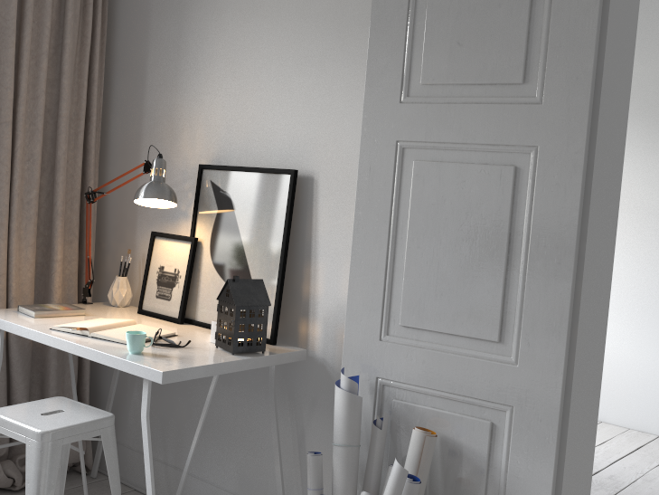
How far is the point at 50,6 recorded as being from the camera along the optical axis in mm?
3217

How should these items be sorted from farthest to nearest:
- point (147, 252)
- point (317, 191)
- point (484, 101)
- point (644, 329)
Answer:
point (644, 329) > point (147, 252) > point (317, 191) > point (484, 101)

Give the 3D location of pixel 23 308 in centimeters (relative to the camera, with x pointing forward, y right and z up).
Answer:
(296, -115, -23)

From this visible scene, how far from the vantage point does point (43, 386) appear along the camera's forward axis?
3344mm

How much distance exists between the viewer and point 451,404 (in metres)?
2.36

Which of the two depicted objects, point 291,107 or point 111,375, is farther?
point 111,375

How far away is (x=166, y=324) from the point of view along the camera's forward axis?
9.85ft

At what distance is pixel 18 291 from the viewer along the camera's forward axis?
10.5ft

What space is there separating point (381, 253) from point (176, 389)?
4.08 ft

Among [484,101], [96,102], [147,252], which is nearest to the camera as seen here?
[484,101]

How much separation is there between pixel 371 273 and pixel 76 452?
1.72 metres

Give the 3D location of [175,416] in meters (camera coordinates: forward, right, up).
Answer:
(3.24, -0.63, -0.69)

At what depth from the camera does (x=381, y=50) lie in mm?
2431

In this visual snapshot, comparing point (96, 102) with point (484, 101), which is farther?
point (96, 102)

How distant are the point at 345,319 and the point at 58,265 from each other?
1425 millimetres

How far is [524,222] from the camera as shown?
88.1 inches

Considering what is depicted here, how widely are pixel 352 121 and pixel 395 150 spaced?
1.07 ft

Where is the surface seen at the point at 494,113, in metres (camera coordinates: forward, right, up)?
(2.27, 0.46, 0.37)

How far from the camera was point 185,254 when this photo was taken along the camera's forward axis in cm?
307

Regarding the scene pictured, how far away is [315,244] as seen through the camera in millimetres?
2787

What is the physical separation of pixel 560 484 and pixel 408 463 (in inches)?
16.3

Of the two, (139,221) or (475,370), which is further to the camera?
(139,221)

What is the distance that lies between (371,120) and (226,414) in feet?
4.27
